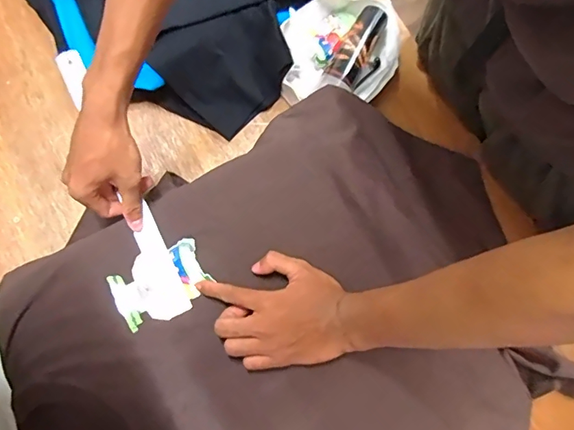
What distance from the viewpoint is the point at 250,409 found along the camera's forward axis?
0.486 m

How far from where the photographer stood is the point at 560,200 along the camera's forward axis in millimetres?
581

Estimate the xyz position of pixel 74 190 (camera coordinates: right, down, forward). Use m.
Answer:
(-0.222, -0.026, 0.470)

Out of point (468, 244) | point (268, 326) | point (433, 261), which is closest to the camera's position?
point (268, 326)

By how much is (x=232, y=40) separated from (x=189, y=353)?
418 millimetres

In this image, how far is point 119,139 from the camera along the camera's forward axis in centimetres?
45.3

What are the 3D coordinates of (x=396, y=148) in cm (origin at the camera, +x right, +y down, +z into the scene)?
(15.2, -9.3, 64.8)

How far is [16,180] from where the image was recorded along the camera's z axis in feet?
2.010

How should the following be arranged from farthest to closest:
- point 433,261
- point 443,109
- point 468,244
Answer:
1. point 443,109
2. point 468,244
3. point 433,261

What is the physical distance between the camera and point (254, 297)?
1.577 feet

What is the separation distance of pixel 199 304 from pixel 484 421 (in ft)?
1.102

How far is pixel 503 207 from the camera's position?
0.665m

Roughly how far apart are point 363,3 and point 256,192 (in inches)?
14.18

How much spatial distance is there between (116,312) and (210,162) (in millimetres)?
253

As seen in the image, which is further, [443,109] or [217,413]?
[443,109]

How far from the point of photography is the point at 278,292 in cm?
48.7

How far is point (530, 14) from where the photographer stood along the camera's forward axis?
0.345 meters

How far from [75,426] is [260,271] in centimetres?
24.7

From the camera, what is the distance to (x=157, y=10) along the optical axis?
411 mm

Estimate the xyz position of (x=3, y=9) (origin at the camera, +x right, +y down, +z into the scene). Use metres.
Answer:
(-0.414, -0.301, 0.657)

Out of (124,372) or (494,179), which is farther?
(494,179)

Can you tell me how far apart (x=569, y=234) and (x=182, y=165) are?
0.503 m
